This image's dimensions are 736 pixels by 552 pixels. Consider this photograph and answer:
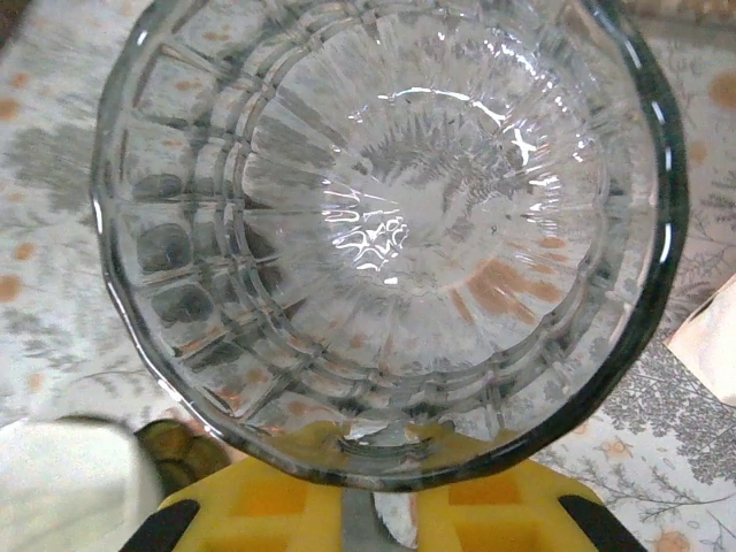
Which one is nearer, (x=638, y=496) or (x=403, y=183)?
(x=403, y=183)

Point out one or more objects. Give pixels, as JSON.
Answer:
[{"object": "clear ribbed glass dripper", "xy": [380, 220]}]

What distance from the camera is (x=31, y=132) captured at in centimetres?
49.4

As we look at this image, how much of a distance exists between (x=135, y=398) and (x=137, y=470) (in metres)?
0.22

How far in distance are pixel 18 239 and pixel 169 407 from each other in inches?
10.01

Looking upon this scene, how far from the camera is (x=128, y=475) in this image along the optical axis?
195 millimetres

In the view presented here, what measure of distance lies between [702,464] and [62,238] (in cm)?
58.5

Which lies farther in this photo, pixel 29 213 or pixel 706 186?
pixel 29 213

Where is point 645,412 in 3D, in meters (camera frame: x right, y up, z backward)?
(0.200, -0.100, -0.325)

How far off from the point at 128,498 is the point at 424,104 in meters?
0.20

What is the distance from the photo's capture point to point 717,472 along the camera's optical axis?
0.31m

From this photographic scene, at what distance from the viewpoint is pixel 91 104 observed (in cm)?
49.2

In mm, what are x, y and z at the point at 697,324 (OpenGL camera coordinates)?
(219, -33, -298)

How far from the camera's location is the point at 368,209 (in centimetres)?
15.8

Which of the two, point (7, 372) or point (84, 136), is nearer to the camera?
point (7, 372)

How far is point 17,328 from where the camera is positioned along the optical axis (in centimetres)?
42.9

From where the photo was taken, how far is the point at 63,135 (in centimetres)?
48.6

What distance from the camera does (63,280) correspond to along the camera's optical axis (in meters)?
0.43
